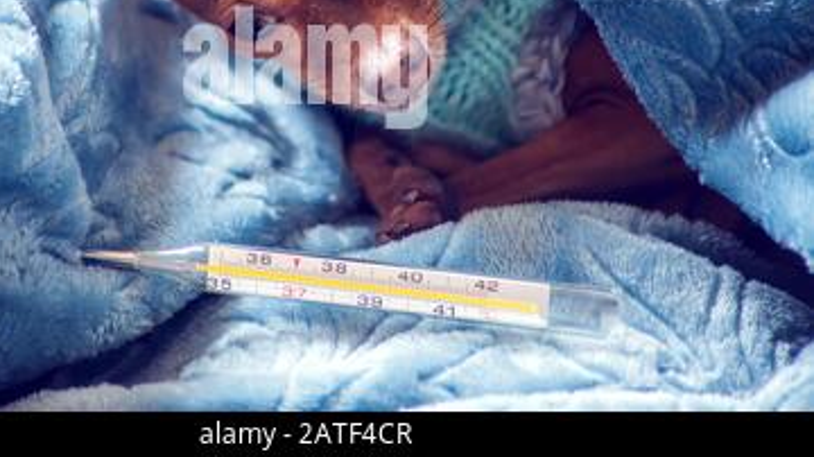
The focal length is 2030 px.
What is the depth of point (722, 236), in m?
0.49
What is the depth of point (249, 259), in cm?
49.8
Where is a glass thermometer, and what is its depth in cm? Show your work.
Pixel: (383, 286)
Endpoints: (84, 254), (618, 313)
Size in pixels = √((618 − 84)² + (313 − 254)²) = 537 px
Actual size ≈ 12.8 cm
Depth = focal length × actual size / size in pixels = 2030 × 12.8 / 537 = 48.4 cm
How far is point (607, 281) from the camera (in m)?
0.48
